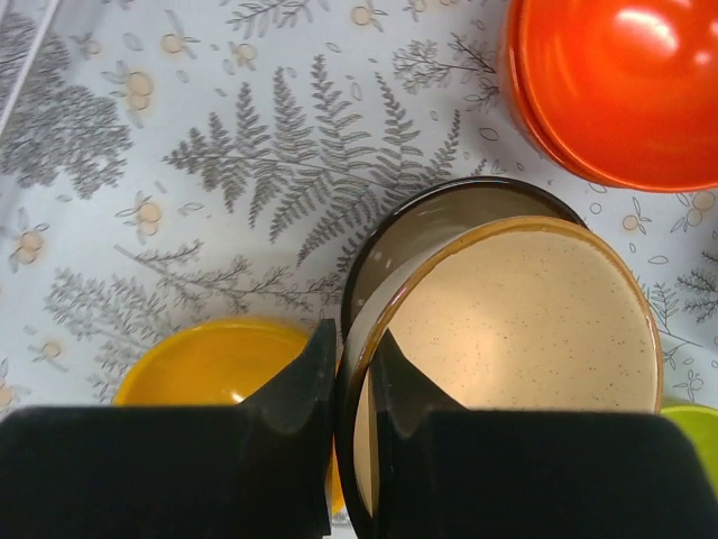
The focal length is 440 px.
<question>Which object lies further away from the lens, the point at (452, 335) or the point at (699, 216)?</question>
<answer>the point at (699, 216)</answer>
<question>Which object lies further away from the lens, the point at (300, 135) or the point at (678, 170)?</question>
<answer>the point at (300, 135)</answer>
<question>Which object lies further away from the lens, the point at (511, 28) or the point at (132, 244)?</question>
<answer>the point at (132, 244)</answer>
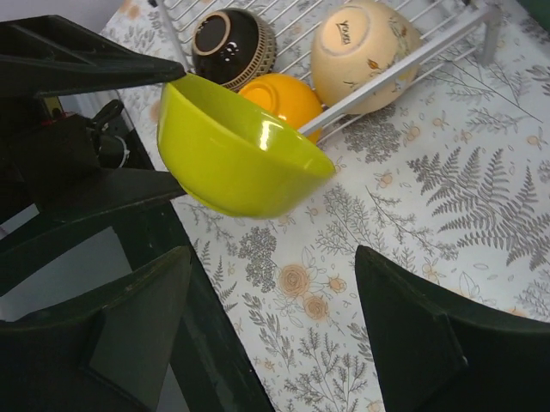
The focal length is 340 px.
<question>Which object lies further away from the lens, the point at (204, 345) or the point at (158, 135)?</question>
<answer>the point at (204, 345)</answer>
<question>Which object lies further away from the lens, the point at (183, 152) or the point at (346, 335)?</question>
<answer>the point at (346, 335)</answer>
<question>Which object lies further away from the lens, the point at (278, 390) or the point at (173, 256)?</question>
<answer>the point at (278, 390)</answer>
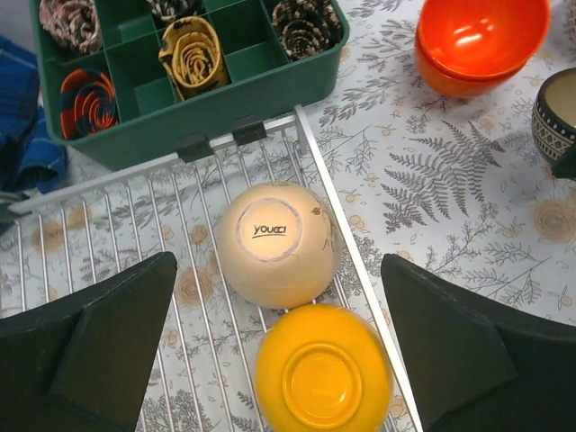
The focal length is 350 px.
<question>Which object lies further away from the lens, the point at (97, 377) or the point at (526, 180)?</question>
<answer>the point at (526, 180)</answer>
<question>Which object lies further away from the lens, the point at (298, 197) or the point at (532, 338)?</question>
<answer>the point at (298, 197)</answer>
<question>Which object lies further away from the lens, the point at (232, 21) or the point at (321, 163)?</question>
<answer>the point at (232, 21)</answer>
